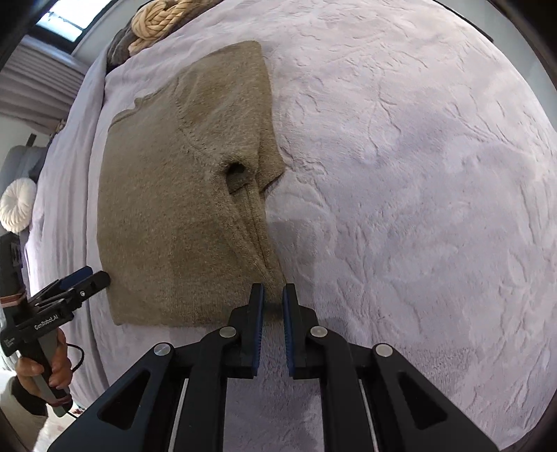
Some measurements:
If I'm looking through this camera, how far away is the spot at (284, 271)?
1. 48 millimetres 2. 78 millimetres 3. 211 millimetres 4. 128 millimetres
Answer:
4. 128 millimetres
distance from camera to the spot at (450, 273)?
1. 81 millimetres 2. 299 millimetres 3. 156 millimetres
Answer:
1. 81 millimetres
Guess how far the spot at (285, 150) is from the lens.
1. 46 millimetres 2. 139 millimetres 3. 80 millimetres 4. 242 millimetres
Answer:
2. 139 millimetres
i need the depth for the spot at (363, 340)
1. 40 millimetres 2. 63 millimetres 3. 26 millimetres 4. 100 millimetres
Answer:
4. 100 millimetres
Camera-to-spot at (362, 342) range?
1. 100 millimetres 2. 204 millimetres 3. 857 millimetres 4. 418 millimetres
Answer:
1. 100 millimetres
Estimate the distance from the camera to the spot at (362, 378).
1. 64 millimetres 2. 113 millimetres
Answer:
1. 64 millimetres
